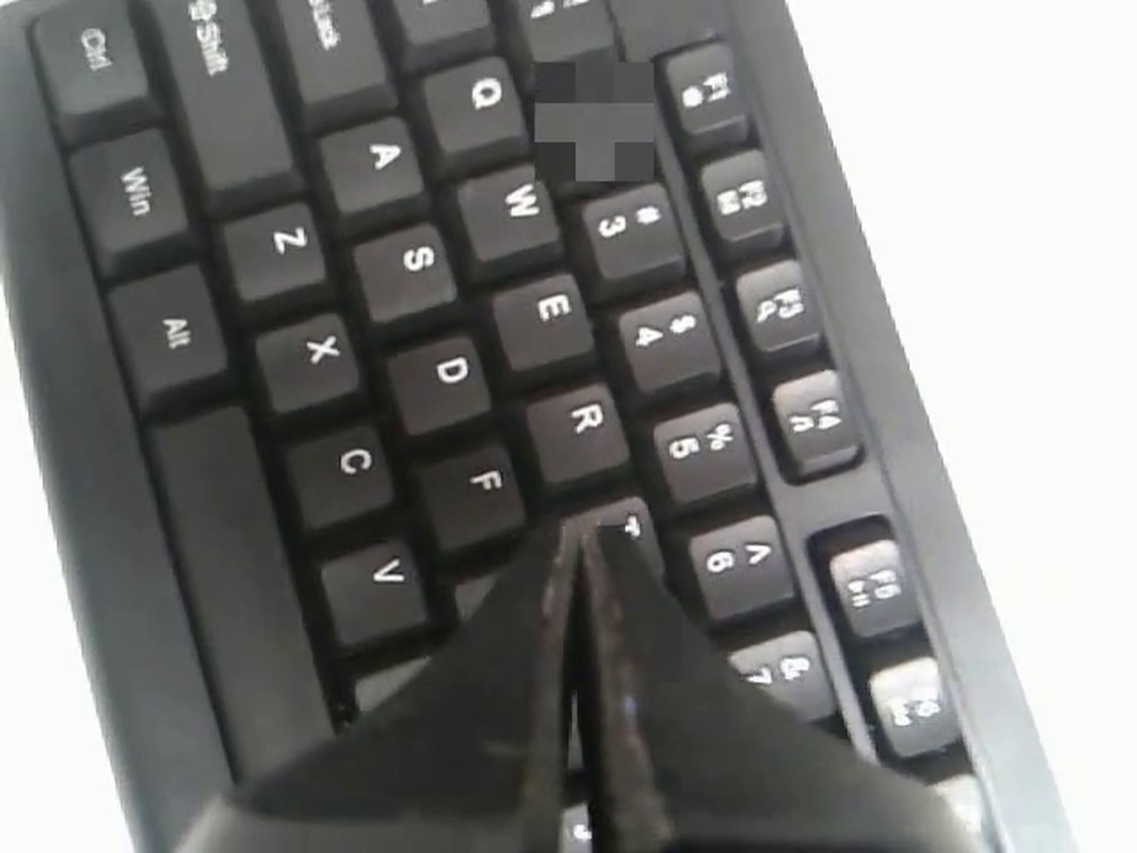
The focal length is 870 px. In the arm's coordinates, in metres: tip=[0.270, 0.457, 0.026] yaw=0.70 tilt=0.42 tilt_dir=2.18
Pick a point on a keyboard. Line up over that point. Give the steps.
Keyboard: at (349, 329)
Where the gripper would land: (568, 608)
Error right in the image ~ -0.037 m
Error up in the image ~ 0.044 m
Image right, in the arm's axes = (cos(yaw), sin(yaw)) = (cos(0.70), sin(0.70)) = (0.765, 0.644)
Image up, in the arm's axes = (-sin(yaw), cos(yaw)) = (-0.644, 0.765)
Move = error right * image right + error up * image up = -0.037 * (0.765, 0.644) + 0.044 * (-0.644, 0.765) = (-0.057, 0.010) m
New position = tip + move = (0.270, 0.457) + (-0.057, 0.010) = (0.213, 0.467) m
Length of the move = sqrt((-0.057)**2 + 0.010**2) = 0.058 m
Lined up before the move (within 0.02 m)? 0.058 >= 0.02, so no
